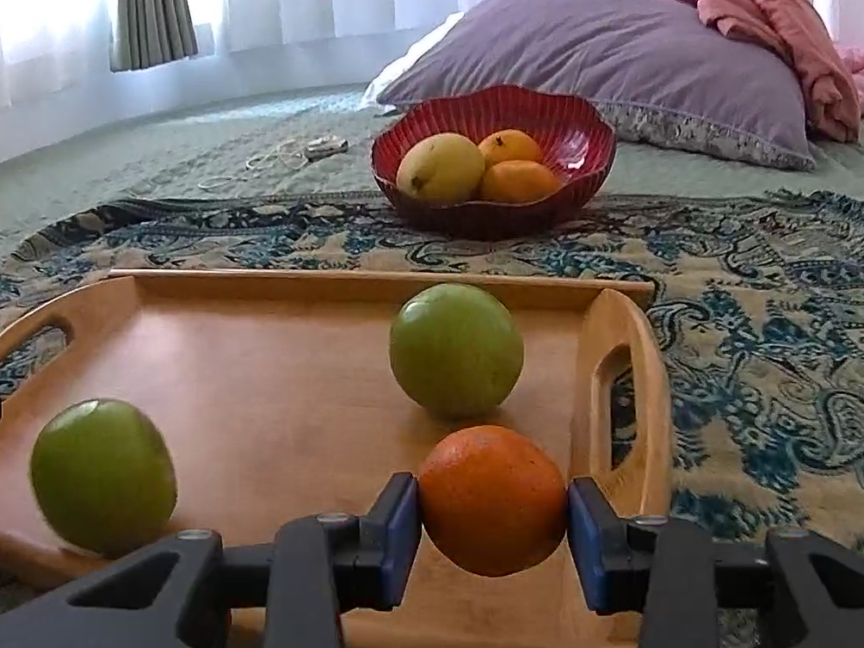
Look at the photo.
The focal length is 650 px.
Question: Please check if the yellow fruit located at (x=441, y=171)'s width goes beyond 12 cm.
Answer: no

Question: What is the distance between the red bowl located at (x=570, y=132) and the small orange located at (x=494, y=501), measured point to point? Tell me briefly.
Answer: Somewhere around 50.7 cm.

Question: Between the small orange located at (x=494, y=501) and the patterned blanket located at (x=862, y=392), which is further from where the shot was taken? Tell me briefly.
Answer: That's the patterned blanket.

